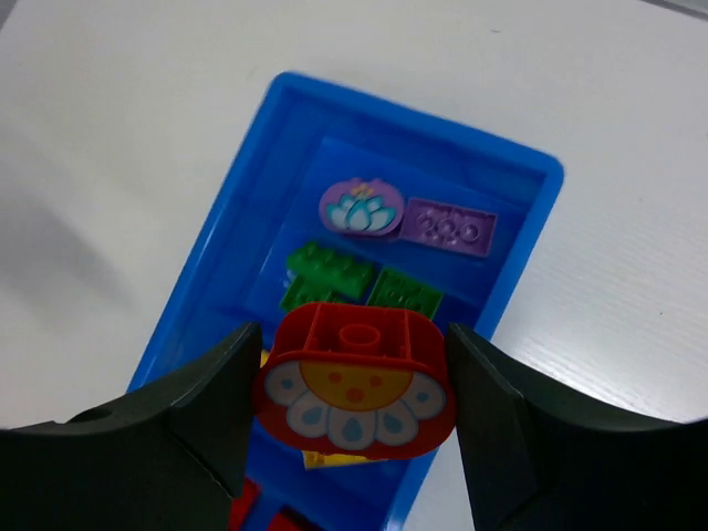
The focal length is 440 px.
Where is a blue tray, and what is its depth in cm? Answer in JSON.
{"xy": [318, 133], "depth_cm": 35.4}
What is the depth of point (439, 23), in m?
0.358
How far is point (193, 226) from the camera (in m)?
0.394
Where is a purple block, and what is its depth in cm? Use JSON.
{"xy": [458, 229], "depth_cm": 31.3}
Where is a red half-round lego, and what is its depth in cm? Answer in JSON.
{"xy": [352, 381], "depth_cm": 12.6}
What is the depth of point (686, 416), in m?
0.276
